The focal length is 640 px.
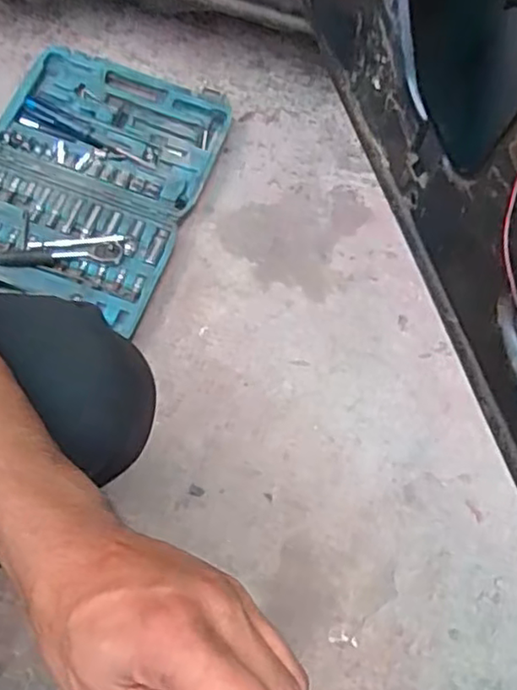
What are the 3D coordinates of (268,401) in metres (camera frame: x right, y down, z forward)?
(0.011, 0.067, 0.764)

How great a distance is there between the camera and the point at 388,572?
2.273 feet

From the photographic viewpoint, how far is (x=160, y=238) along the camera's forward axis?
82.1cm

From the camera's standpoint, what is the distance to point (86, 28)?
3.364ft

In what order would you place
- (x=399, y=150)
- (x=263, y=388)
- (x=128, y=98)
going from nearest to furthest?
(x=399, y=150), (x=263, y=388), (x=128, y=98)

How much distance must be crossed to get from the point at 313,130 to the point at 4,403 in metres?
0.76

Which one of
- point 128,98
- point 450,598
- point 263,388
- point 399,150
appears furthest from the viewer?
point 128,98

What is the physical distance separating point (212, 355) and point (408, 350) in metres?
0.24

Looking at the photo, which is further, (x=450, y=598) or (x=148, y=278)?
(x=148, y=278)

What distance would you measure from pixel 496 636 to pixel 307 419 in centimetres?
30.2

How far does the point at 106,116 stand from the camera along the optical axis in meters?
0.92

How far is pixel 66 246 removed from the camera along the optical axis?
802mm

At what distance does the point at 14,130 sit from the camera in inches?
35.01

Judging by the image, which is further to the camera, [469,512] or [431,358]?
[431,358]

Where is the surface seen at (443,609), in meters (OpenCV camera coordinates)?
(0.196, 0.281, 0.684)

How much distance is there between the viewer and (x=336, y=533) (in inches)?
27.82

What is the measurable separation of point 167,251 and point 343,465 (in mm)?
339

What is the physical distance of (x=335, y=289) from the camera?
0.84 meters

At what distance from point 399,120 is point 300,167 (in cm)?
50.7

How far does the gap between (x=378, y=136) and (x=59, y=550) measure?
0.35 m

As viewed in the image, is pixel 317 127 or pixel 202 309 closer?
pixel 202 309

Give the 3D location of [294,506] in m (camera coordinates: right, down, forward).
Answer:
(0.040, 0.180, 0.715)

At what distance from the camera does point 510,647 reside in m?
0.68
